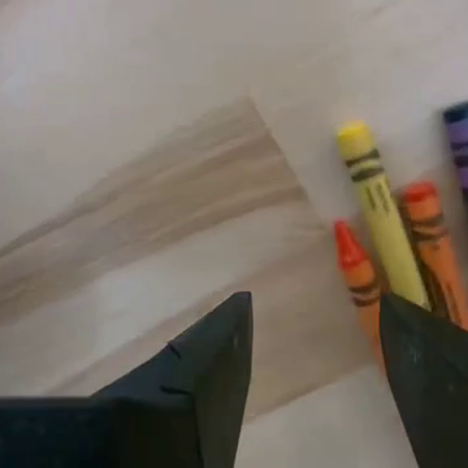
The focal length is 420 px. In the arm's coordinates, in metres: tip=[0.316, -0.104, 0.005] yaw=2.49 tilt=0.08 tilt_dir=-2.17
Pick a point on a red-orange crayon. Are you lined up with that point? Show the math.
Red-orange crayon: at (363, 284)
Going straight down, the gripper lands at: (314, 293)
Offset right in the picture ~ 0.013 m
Offset up in the picture ~ 0.005 m
Picture right, in the arm's axes = (cos(yaw), sin(yaw)) = (cos(2.49), sin(2.49)) = (-0.795, 0.606)
Picture up, in the arm's axes = (-sin(yaw), cos(yaw)) = (-0.606, -0.795)
Move = offset right * picture right + offset up * picture up = 0.013 * (-0.795, 0.606) + 0.005 * (-0.606, -0.795) = (-0.013, 0.004) m
New position = tip + move = (0.316, -0.104) + (-0.013, 0.004) = (0.303, -0.100) m
Length of the move = sqrt((-0.013)**2 + 0.004**2) = 0.014 m
Lined up (within 0.02 m)? 0.014 < 0.02, so yes
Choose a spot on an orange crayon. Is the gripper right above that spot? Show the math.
Orange crayon: at (429, 233)
Going straight down, the gripper lands at: (314, 293)
Offset right in the picture ~ 0.029 m
Offset up in the picture ~ 0.020 m
Picture right, in the arm's axes = (cos(yaw), sin(yaw)) = (cos(2.49), sin(2.49)) = (-0.795, 0.606)
Picture up, in the arm's axes = (-sin(yaw), cos(yaw)) = (-0.606, -0.795)
Move = offset right * picture right + offset up * picture up = 0.029 * (-0.795, 0.606) + 0.020 * (-0.606, -0.795) = (-0.035, 0.002) m
New position = tip + move = (0.316, -0.104) + (-0.035, 0.002) = (0.281, -0.102) m
Length of the move = sqrt((-0.035)**2 + 0.002**2) = 0.035 m
Lined up (within 0.02 m)? 0.035 >= 0.02, so no
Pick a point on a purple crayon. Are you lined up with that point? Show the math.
Purple crayon: at (467, 129)
Going straight down, the gripper lands at: (314, 293)
Offset right in the picture ~ 0.035 m
Offset up in the picture ~ 0.046 m
Picture right, in the arm's axes = (cos(yaw), sin(yaw)) = (cos(2.49), sin(2.49)) = (-0.795, 0.606)
Picture up, in the arm's axes = (-sin(yaw), cos(yaw)) = (-0.606, -0.795)
Move = offset right * picture right + offset up * picture up = 0.035 * (-0.795, 0.606) + 0.046 * (-0.606, -0.795) = (-0.056, -0.015) m
New position = tip + move = (0.316, -0.104) + (-0.056, -0.015) = (0.260, -0.119) m
Length of the move = sqrt((-0.056)**2 + (-0.015)**2) = 0.058 m
Lined up (within 0.02 m)? 0.058 >= 0.02, so no
